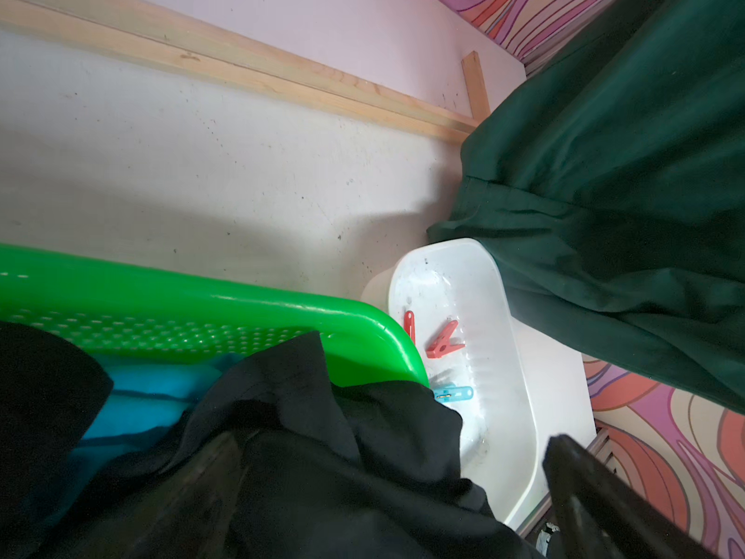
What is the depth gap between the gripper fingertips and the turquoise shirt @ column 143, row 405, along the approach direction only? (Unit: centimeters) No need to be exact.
5 cm.
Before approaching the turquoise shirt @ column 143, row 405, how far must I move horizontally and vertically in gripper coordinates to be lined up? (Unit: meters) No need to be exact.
Left 0.12 m, down 0.04 m.
